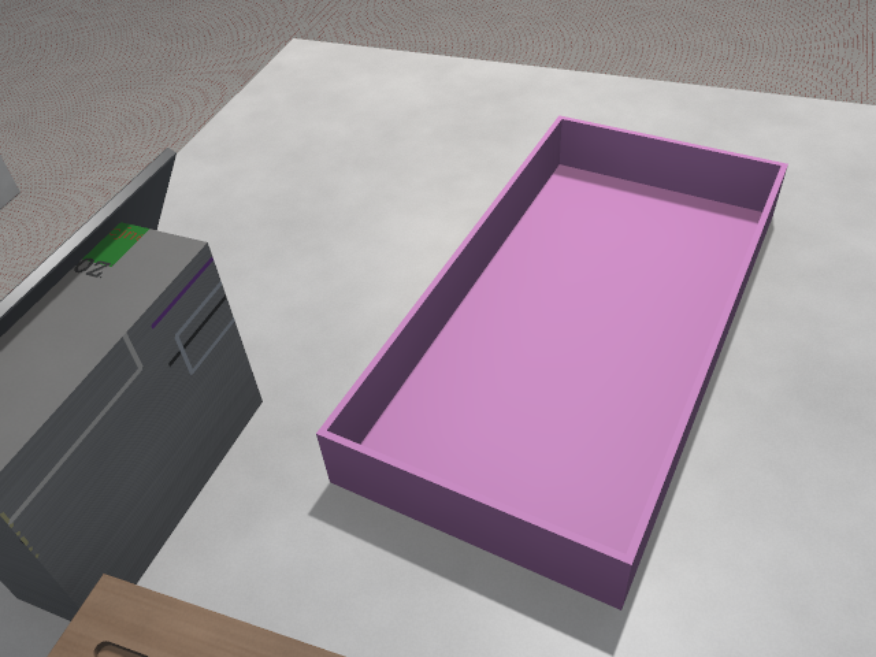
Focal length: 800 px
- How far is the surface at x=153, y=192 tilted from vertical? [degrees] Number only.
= 31
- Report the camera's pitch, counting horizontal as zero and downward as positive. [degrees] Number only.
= 46
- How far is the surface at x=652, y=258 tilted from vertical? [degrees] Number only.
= 90
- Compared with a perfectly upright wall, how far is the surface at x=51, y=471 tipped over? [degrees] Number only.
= 0
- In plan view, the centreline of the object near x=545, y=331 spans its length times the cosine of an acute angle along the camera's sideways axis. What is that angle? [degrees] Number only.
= 62
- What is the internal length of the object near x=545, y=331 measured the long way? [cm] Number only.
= 22.1
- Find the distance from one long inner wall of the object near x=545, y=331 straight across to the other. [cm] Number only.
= 10.9
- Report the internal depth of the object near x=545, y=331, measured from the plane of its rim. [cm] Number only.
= 2.8
